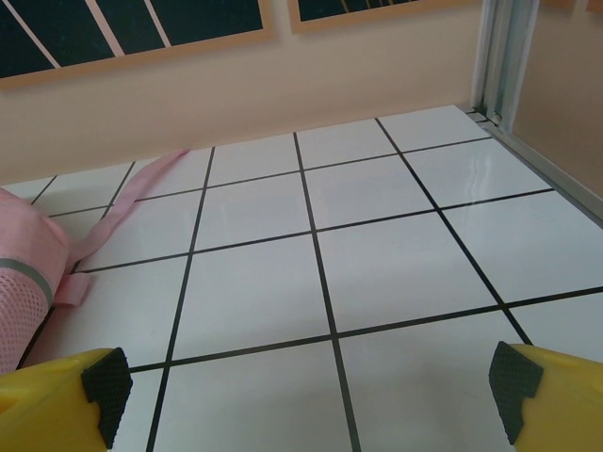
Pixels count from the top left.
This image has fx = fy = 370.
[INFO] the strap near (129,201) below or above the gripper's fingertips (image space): above
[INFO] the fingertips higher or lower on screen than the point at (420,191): lower
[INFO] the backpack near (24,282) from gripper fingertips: 21.1cm
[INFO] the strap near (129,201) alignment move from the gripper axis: left 17.9cm, then down 7.1cm
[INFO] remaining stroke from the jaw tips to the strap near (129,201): 28.4cm
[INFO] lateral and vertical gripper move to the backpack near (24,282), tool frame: left 16.8cm, then down 5.4cm
